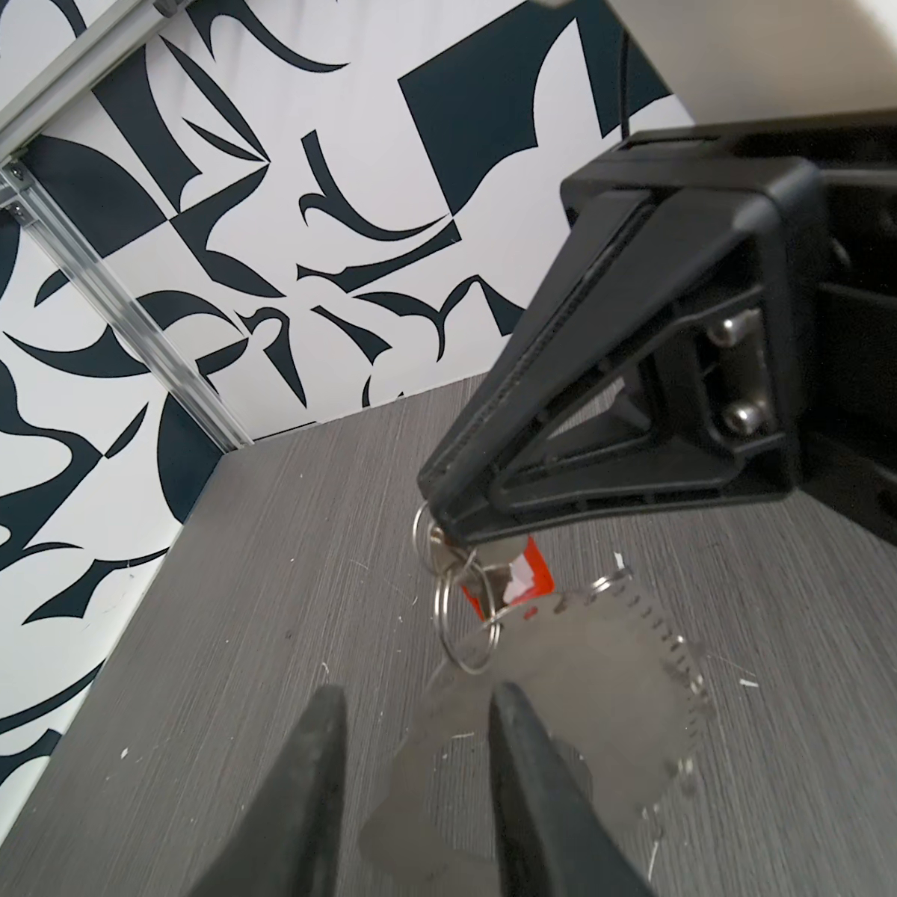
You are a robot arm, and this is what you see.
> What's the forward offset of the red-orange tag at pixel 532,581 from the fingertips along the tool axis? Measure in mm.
Close to 38 mm.
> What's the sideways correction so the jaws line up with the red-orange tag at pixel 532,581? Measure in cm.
About 3.2 cm right.
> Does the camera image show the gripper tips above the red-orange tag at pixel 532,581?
No.
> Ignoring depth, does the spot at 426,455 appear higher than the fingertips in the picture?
Yes.
